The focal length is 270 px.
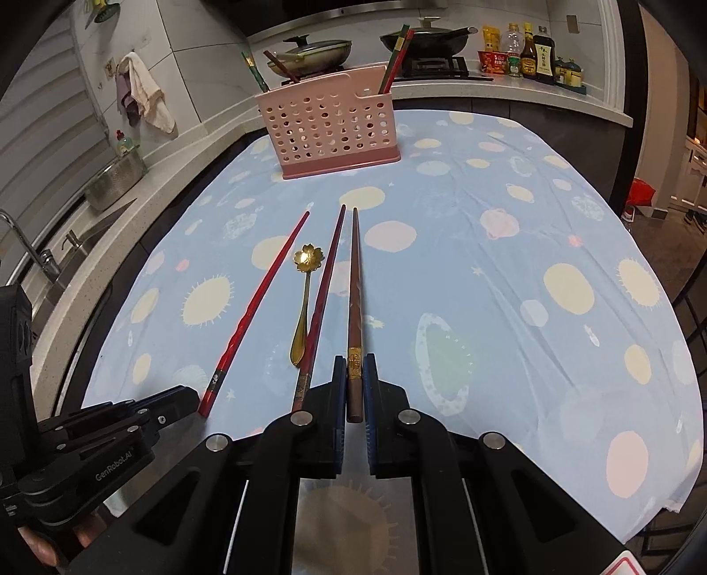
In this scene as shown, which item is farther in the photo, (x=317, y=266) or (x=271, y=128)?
(x=271, y=128)

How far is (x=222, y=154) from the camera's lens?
0.593 metres

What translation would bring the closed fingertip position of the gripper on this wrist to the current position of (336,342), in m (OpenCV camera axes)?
(-0.014, -0.005, 0.063)

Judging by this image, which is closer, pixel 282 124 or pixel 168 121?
pixel 282 124

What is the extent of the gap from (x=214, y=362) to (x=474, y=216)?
27.7cm

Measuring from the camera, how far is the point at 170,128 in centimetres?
63.0

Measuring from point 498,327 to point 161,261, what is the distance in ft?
1.349

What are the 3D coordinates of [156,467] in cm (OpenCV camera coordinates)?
(-15.9, 13.6, 14.2)

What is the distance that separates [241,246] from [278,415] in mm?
205

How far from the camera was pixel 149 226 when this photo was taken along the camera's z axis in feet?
1.293

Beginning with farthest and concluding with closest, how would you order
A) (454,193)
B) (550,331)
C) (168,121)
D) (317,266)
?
(168,121)
(454,193)
(317,266)
(550,331)

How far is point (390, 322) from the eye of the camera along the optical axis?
0.194 m

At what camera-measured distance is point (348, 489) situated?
127mm

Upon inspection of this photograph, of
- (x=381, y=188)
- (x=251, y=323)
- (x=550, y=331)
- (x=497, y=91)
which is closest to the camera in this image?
(x=550, y=331)

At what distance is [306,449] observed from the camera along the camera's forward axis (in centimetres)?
6.8

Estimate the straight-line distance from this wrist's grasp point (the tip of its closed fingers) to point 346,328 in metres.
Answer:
0.070

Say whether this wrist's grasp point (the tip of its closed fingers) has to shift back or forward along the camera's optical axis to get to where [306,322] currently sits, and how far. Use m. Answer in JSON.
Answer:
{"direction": "forward", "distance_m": 0.079}

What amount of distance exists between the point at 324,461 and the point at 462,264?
19.4cm

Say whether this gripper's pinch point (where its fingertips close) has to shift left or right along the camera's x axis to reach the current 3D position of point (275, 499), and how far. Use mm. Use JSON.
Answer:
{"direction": "left", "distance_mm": 18}

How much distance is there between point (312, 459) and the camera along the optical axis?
64 millimetres

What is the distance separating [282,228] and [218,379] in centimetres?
18.1

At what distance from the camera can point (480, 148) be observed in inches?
14.02

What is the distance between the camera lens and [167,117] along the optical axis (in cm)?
59.5

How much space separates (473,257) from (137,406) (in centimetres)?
27.6

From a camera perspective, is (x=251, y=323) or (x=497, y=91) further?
(x=497, y=91)

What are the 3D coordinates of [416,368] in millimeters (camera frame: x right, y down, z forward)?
(39, 46, 168)

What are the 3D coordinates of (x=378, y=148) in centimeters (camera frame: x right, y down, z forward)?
(3.4, -21.2, 35.0)
